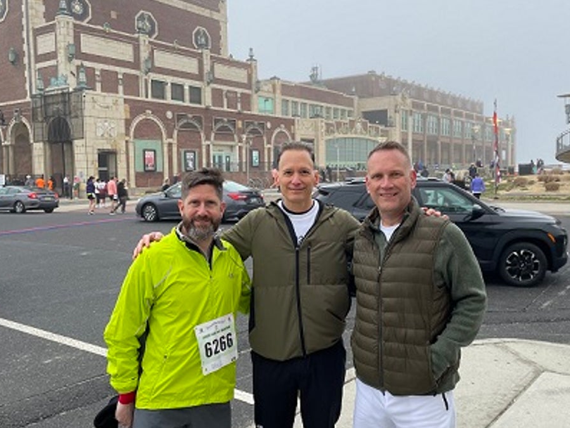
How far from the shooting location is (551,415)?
3.84 metres

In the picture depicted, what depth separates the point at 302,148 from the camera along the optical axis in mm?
3051

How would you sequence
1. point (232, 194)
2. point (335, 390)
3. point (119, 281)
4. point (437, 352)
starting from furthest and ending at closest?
point (232, 194), point (119, 281), point (335, 390), point (437, 352)

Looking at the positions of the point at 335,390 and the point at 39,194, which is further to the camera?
the point at 39,194

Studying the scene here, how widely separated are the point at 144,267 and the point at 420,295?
130cm

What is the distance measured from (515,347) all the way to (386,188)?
11.7 ft

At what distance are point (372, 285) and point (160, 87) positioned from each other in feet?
170

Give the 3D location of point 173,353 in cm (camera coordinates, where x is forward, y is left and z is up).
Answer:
(264, 54, -67)

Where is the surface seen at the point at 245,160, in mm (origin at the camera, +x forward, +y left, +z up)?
(53975, 3908, 5329)

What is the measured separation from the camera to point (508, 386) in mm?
4392

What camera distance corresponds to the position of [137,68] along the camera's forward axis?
162ft

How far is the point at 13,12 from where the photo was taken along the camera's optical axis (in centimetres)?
4682

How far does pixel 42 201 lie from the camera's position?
27.4 meters

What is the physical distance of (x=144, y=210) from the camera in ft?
65.6

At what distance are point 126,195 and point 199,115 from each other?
81.9 ft

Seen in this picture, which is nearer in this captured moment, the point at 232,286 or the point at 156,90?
the point at 232,286

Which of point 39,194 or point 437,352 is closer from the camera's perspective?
point 437,352

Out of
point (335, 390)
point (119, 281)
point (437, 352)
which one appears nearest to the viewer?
point (437, 352)

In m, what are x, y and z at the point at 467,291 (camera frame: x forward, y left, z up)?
(2.44, -0.83, -0.35)

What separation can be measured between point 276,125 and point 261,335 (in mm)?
56159

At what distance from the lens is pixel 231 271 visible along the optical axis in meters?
2.80

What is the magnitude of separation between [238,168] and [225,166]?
1.91 metres

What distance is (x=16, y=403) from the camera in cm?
451
